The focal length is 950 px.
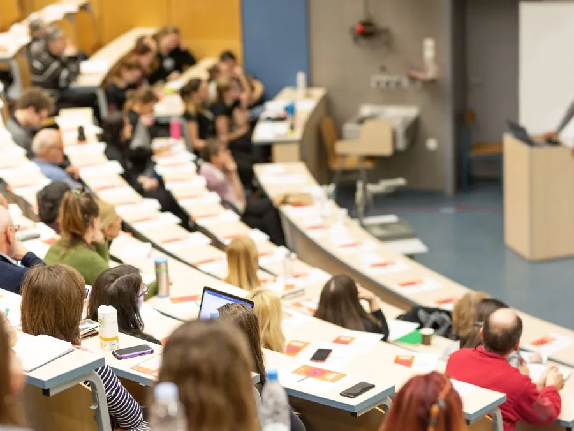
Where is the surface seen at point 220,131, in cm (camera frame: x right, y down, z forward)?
(-72, -91, 1026)

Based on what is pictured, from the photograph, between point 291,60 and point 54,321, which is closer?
point 54,321

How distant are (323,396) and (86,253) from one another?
2.12m

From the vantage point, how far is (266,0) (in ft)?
40.0

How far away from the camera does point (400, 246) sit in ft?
29.7

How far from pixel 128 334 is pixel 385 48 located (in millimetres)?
8280

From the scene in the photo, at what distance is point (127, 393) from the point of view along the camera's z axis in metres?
3.68

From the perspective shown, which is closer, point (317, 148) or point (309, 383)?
point (309, 383)

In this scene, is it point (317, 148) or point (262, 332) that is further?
point (317, 148)

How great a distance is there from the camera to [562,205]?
902 cm

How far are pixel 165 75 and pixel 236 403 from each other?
9805 mm

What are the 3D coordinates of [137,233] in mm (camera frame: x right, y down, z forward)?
(-1148, 137, 7287)

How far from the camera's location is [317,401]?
362cm

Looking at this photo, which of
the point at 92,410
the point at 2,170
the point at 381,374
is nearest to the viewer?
the point at 92,410

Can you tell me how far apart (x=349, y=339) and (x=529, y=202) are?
4.64 meters

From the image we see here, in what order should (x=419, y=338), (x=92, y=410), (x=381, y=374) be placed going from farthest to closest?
1. (x=419, y=338)
2. (x=381, y=374)
3. (x=92, y=410)

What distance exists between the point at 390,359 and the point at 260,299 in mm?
780

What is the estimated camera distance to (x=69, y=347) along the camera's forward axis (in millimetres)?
3396

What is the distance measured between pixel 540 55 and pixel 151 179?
194 inches

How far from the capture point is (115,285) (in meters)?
4.33

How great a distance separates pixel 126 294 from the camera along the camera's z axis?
4.32m

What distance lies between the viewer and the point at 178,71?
11833 mm

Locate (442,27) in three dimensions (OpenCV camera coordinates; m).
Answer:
(1.91, -2.31, 11.61)
